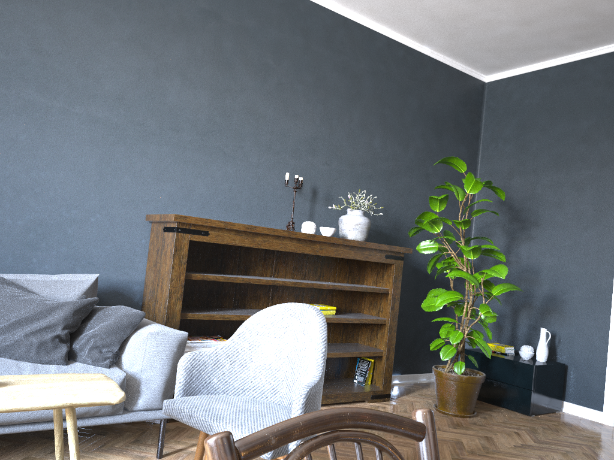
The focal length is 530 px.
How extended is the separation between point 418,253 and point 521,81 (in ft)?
6.23

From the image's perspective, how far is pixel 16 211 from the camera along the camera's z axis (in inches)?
114

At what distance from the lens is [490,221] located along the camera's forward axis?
16.6 feet

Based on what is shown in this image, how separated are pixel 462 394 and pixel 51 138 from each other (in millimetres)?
3126

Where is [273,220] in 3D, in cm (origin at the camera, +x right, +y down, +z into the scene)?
(-25, -13, 386)

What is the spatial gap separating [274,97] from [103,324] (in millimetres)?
2102

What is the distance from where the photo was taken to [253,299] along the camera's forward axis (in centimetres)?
373

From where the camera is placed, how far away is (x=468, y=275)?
3.80 metres

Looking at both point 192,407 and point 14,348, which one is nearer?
point 192,407

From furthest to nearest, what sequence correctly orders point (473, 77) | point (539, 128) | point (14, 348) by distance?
point (473, 77) > point (539, 128) > point (14, 348)

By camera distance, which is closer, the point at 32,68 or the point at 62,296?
the point at 62,296

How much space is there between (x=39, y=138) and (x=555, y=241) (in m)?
3.98

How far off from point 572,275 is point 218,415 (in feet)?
11.7

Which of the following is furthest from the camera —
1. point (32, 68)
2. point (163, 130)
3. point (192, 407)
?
point (163, 130)

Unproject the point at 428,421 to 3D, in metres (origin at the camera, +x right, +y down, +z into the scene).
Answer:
(0.16, 0.24, 0.69)

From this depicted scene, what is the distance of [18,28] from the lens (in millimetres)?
2875

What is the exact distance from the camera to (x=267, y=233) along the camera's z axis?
3.29 meters

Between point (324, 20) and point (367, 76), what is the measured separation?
22.9 inches

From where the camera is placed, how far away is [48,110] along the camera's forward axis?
2.97 meters

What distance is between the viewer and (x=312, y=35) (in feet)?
13.2

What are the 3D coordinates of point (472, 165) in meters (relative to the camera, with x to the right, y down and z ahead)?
(1.62, -0.71, 5.20)

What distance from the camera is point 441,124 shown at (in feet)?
16.1

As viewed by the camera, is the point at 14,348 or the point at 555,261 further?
the point at 555,261
